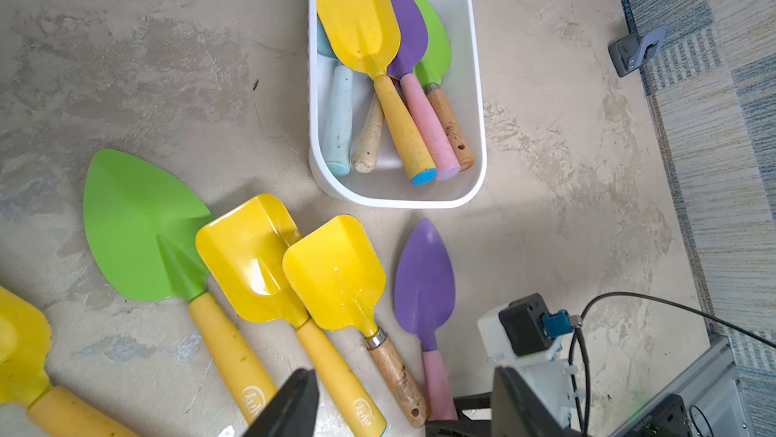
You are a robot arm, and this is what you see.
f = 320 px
Horizontally, the gripper falls on this side of the green shovel at <140, 224> in the photo: right
Relative to the green shovel at <140, 224>, the purple shovel at <425, 284> is on the right in the image.
The sideways direction that takes the gripper toward the storage box at <478, 121> is right.
the purple shovel at <425, 284> is the destination; in depth from the camera, the green shovel at <140, 224> goes farther
